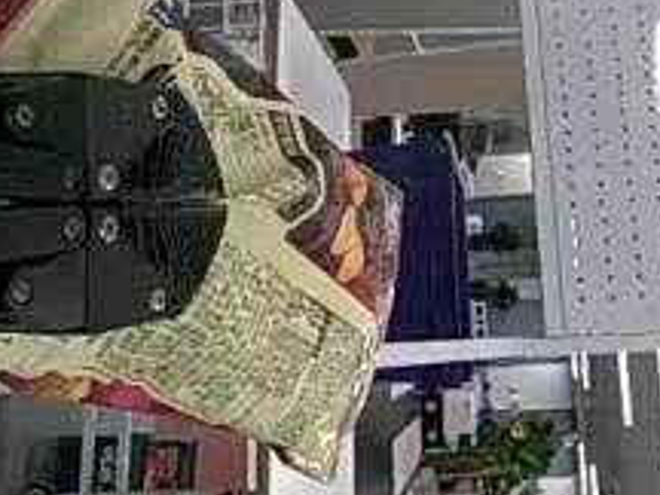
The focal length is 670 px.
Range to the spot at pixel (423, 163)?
1.42 metres
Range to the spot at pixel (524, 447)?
8.30 metres
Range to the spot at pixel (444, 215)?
1.38 metres
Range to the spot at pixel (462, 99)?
2.98 metres
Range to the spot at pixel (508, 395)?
8.95 metres
